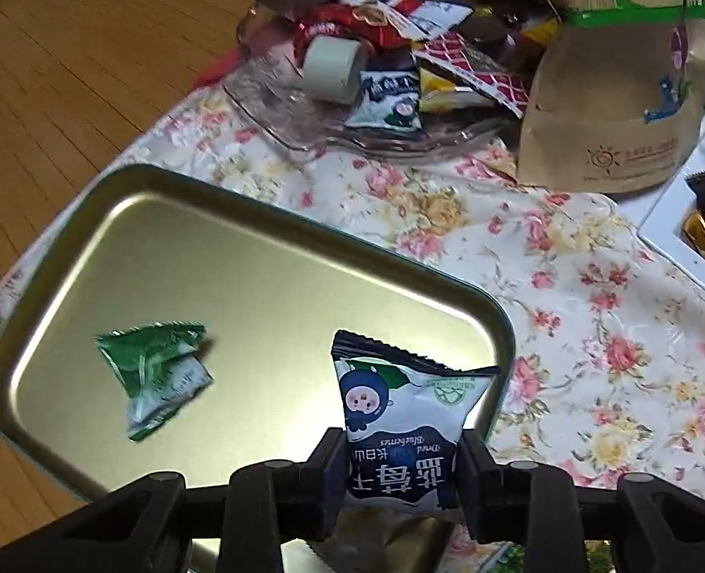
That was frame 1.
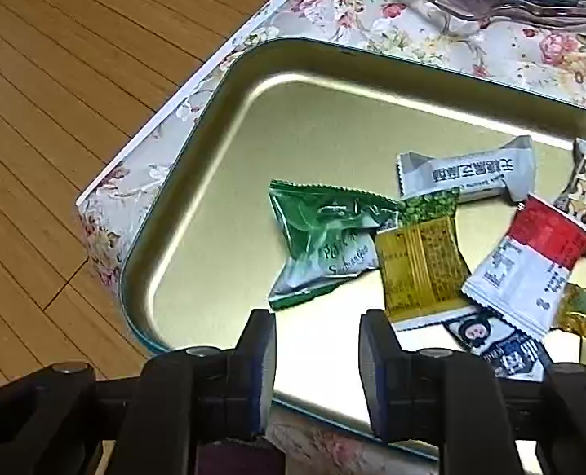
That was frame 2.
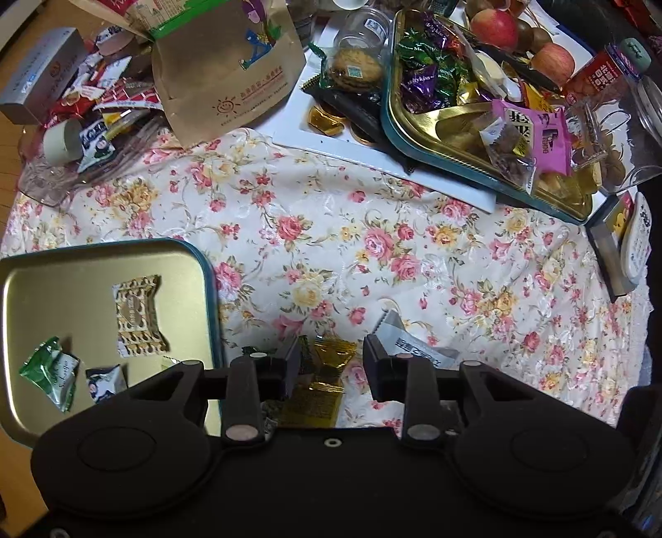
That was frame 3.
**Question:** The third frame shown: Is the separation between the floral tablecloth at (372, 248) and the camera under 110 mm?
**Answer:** No.

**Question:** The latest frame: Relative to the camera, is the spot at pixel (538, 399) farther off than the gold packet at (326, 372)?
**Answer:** No.

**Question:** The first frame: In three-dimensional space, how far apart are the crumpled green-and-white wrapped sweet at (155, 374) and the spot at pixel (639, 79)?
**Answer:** Around 337 mm.

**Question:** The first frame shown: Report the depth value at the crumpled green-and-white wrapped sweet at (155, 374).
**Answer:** Around 279 mm.

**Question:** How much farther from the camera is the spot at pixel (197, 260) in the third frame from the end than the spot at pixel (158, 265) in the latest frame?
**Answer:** 95 mm.

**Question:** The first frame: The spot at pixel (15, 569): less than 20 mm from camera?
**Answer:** No.

